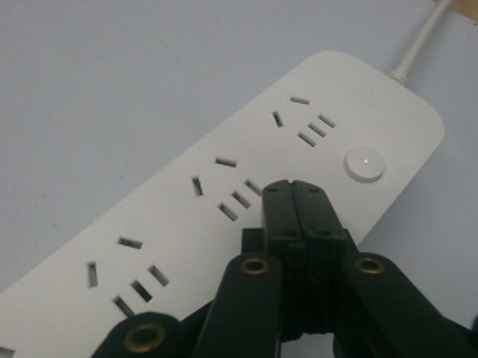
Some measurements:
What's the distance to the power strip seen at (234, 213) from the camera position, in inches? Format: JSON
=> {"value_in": 4.5}
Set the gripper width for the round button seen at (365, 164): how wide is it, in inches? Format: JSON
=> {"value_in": 0.6}
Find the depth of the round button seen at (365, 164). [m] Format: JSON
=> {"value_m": 0.124}
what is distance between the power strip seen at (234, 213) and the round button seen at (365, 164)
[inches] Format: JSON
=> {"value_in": 2.0}
